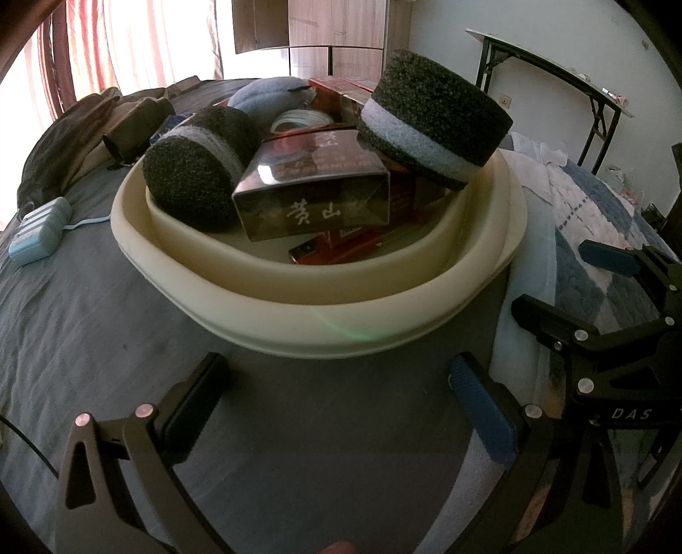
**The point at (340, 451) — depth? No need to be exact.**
Close to 10 centimeters.

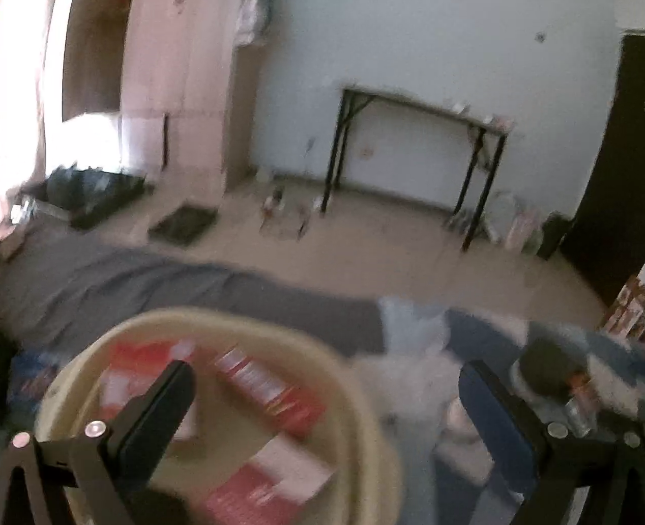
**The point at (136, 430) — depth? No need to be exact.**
Close to 6 centimeters.

